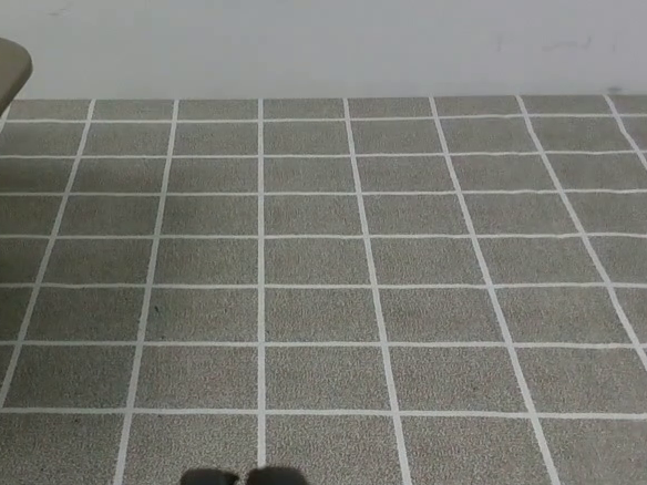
**Question:** Measure the surface at <115, 305> to the surface at <349, 443>, straight line.
**Answer:** Best guess: 124 millimetres.

**Question:** Which is at a greater distance from the camera, the surface at <448, 155> or the surface at <115, 305>?
**Answer:** The farther one is the surface at <448, 155>.

**Question:** distance camera the surface at <101, 9>
**Answer:** Its depth is about 561 millimetres.

**Question:** How far from the camera would you say the surface at <193, 156> is?
**Answer:** Its depth is about 532 millimetres.

**Question:** Are the camera and the surface at <349, 443> separated by more than 660 millimetres? Write 1 for yes and 0 for no.
**Answer:** 0

